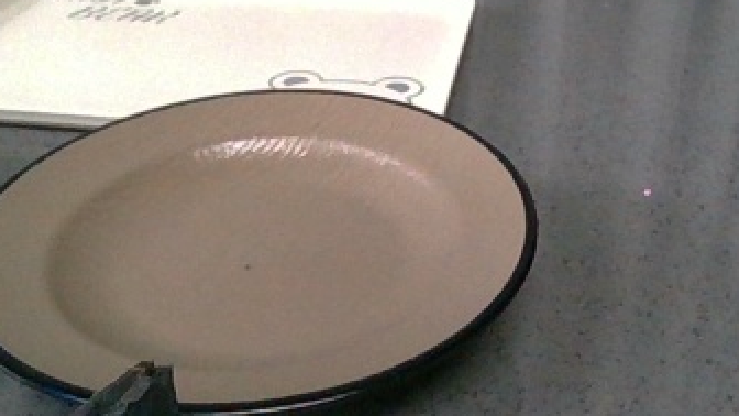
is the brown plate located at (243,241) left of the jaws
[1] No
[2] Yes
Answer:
[2] Yes
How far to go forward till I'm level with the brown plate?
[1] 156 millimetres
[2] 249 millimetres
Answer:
[2] 249 millimetres
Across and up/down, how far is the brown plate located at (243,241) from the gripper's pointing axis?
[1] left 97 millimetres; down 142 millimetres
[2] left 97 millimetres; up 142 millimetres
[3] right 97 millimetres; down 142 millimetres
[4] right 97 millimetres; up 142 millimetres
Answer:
[1] left 97 millimetres; down 142 millimetres
